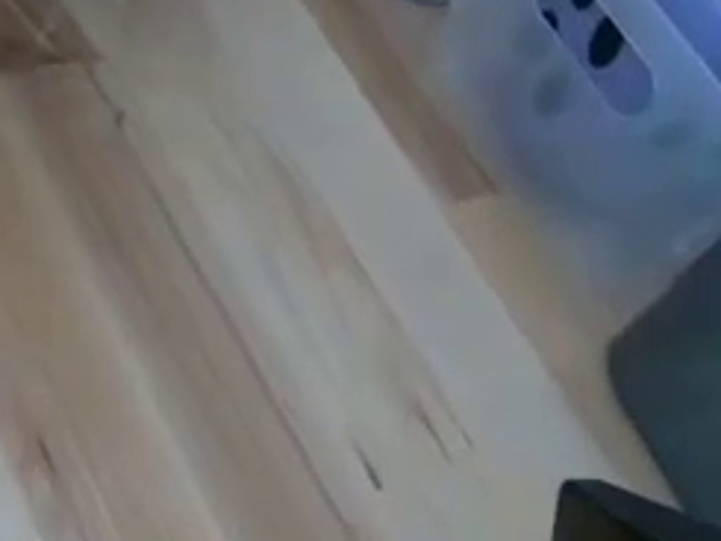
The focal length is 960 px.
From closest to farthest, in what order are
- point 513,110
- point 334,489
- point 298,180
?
point 334,489 → point 298,180 → point 513,110

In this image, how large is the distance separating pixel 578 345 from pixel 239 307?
12.2 cm

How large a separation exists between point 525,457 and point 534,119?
0.121m

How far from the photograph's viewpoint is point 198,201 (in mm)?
294

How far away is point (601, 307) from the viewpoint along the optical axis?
353 mm

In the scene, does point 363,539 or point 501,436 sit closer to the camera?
point 363,539

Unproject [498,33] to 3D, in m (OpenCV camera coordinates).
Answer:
(0.046, -0.082, 0.357)

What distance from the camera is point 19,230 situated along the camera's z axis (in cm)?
25.7

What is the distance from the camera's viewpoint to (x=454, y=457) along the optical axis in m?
0.285

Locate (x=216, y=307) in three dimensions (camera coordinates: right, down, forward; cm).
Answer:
(-4.2, 1.1, 27.4)

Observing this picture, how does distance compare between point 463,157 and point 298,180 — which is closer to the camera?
point 298,180

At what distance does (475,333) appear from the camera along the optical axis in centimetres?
31.7

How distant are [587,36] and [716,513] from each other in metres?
0.151

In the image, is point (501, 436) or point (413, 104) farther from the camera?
point (413, 104)

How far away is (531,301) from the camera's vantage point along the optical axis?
1.108 feet

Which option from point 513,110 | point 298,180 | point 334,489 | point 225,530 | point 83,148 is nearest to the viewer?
point 225,530

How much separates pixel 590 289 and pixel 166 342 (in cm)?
16.3

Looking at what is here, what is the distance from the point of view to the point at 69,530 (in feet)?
0.712

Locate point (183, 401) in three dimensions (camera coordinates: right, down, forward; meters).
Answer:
(-0.048, 0.035, 0.252)

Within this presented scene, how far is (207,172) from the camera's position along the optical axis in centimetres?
30.2

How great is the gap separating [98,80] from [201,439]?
0.413 feet

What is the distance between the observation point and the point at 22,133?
0.905 ft
